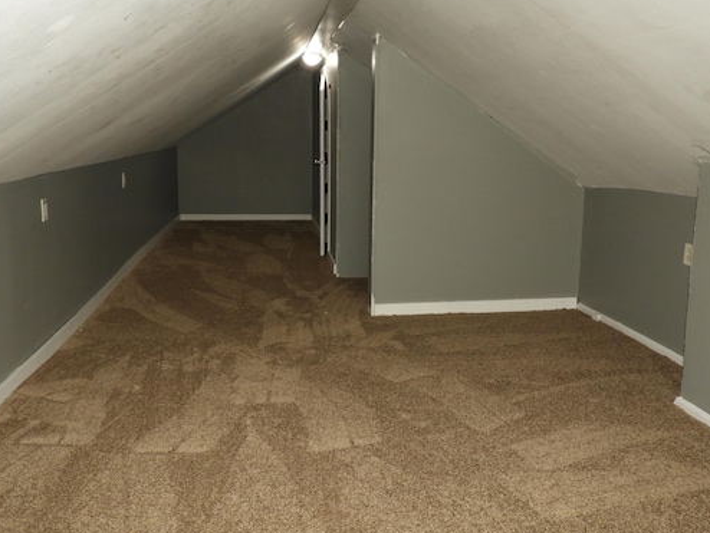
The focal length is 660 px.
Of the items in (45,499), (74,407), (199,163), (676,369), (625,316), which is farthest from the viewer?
(199,163)

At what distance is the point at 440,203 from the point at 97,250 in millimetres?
2379

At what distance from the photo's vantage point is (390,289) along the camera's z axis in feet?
14.5

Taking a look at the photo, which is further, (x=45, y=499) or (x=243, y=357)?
(x=243, y=357)

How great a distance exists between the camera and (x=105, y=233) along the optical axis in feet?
15.6

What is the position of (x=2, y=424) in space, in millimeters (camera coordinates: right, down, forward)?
(-1429, 639, 2683)

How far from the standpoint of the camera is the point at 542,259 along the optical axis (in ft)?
14.8

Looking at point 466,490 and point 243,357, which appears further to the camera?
point 243,357

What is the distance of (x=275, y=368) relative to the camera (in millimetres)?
3400

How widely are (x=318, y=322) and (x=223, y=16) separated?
2179mm

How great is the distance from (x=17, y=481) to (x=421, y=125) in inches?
119

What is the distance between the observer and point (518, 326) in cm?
417

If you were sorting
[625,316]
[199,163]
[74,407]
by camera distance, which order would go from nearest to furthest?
[74,407], [625,316], [199,163]

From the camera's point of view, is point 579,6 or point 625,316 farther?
point 625,316

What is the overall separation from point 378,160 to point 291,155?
16.1ft

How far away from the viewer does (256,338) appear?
3.88 meters

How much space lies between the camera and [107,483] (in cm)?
227

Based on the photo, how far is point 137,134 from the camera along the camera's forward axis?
4.34 metres

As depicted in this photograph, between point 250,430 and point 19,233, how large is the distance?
1.48m

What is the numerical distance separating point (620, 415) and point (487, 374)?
0.68m

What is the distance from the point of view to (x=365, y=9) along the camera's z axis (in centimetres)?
371

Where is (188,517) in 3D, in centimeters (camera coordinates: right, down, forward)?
(-52, 78, 208)

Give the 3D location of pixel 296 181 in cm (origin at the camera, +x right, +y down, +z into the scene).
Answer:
(-80, -117, 899)
